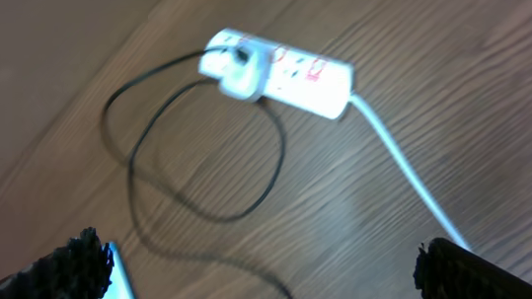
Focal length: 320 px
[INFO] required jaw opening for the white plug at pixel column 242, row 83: 5.0 centimeters
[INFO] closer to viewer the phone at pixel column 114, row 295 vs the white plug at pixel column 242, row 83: The white plug
